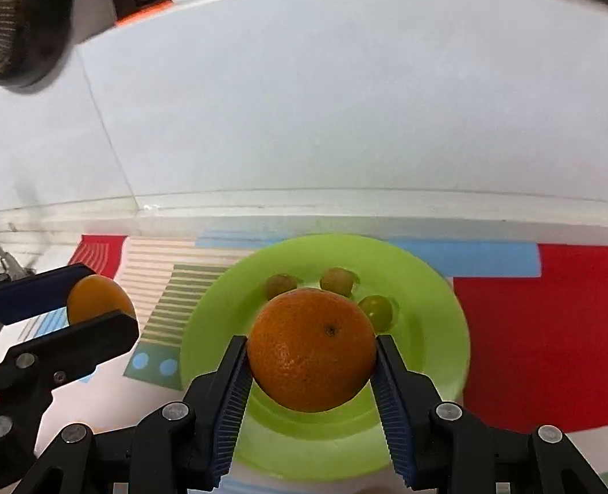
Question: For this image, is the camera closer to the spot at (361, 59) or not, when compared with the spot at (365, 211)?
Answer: yes

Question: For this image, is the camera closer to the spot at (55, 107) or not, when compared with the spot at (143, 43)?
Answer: no

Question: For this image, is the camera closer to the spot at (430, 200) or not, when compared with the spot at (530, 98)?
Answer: no

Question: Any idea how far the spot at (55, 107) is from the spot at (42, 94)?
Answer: 26 millimeters or so.

